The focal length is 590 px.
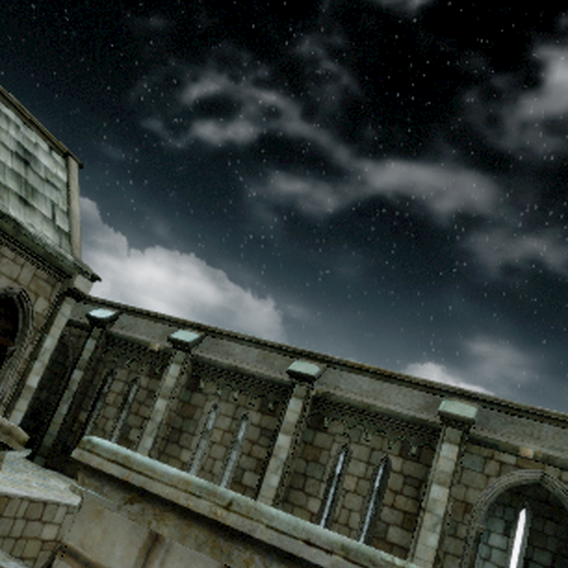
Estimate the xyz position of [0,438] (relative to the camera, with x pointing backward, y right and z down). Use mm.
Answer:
(-2395, -1188, 650)

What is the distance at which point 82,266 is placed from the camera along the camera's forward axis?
14.3 m

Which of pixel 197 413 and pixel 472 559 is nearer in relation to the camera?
pixel 472 559

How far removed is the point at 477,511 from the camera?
13056mm

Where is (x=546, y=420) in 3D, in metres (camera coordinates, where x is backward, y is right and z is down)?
(-13.47, 5.58, 2.94)

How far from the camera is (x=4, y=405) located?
42.5 ft

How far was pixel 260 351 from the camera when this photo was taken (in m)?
16.3

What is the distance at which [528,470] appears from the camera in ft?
42.8

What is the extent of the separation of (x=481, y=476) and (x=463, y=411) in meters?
1.39

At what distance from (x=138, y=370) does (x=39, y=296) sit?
4.79 metres

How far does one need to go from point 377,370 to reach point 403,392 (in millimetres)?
794

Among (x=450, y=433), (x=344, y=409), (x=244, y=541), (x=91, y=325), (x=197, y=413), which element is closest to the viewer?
(x=244, y=541)

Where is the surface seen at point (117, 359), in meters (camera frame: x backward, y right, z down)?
(-17.72, -5.10, 2.30)

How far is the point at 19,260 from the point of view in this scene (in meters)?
12.6

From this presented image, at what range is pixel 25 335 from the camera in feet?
43.1

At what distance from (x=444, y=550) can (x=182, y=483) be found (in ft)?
42.7

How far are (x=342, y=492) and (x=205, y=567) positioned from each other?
44.5ft

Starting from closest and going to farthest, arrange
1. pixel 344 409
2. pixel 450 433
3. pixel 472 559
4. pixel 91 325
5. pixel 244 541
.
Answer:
pixel 244 541
pixel 472 559
pixel 450 433
pixel 344 409
pixel 91 325

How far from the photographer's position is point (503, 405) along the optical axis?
45.3 ft

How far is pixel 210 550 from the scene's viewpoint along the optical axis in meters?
1.44

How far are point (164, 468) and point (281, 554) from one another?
1.26 feet

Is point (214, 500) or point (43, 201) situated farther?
point (43, 201)
